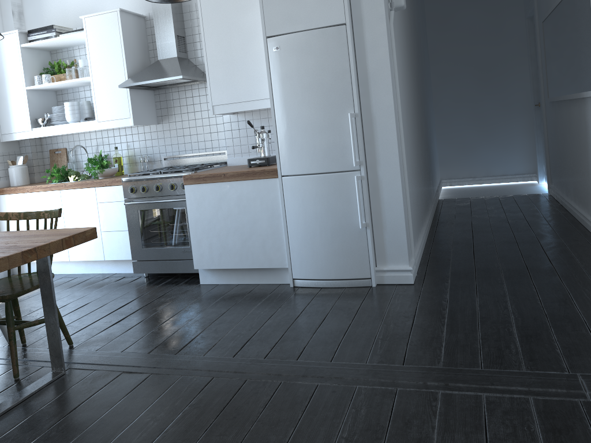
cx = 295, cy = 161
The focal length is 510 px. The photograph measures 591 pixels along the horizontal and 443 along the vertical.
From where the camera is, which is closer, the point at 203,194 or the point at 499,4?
the point at 203,194

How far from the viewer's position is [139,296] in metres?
3.88

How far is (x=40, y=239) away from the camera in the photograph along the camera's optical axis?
8.64 ft

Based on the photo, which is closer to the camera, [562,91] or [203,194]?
[203,194]

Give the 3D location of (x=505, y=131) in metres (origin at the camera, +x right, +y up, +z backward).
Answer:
(3.18, 0.44, -7.68)

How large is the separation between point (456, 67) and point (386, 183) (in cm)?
497

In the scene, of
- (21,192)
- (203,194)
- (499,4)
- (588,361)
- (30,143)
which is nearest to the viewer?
(588,361)

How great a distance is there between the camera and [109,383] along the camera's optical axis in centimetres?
248

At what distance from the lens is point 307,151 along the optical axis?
3.55m

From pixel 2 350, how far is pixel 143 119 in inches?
89.5

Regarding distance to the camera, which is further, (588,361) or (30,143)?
(30,143)

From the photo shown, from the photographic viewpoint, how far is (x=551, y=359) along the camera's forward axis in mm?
2255

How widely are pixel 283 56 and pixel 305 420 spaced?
7.71ft

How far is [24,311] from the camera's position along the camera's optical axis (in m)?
3.80

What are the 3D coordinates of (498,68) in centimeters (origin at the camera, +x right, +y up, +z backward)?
(305, 138, -763)

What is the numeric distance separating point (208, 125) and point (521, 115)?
5.07 metres

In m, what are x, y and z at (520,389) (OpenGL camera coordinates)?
(0.90, -0.92, -2.04)

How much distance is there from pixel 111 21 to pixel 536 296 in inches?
157

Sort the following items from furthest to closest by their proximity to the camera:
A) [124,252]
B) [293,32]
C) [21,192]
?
[21,192] → [124,252] → [293,32]

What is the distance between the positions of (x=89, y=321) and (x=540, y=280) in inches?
118

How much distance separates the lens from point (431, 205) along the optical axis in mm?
5791

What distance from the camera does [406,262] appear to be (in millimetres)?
3500

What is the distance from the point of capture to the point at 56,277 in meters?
4.78
